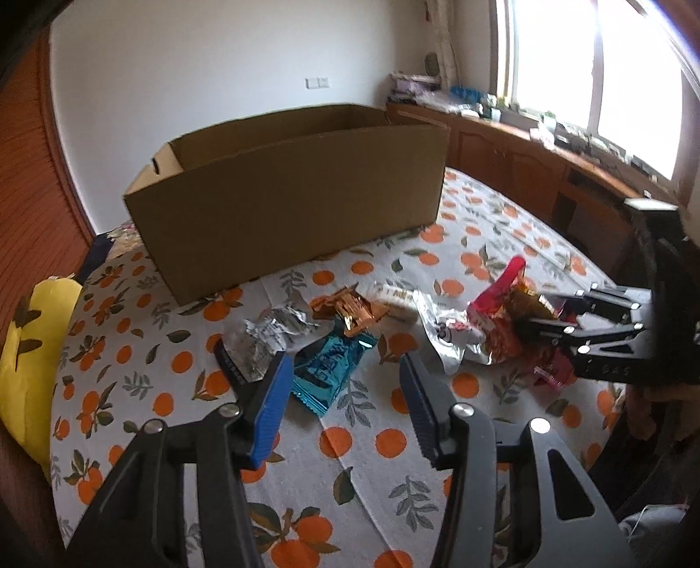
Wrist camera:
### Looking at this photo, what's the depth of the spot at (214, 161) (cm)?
15.6 centimeters

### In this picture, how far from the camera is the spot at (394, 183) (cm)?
24.4 centimeters

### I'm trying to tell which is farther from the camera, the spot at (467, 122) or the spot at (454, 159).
The spot at (454, 159)

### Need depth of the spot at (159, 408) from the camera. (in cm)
15.0 centimeters

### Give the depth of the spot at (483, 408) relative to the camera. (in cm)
15.2 centimeters

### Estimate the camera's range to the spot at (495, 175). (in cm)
127.0 centimeters

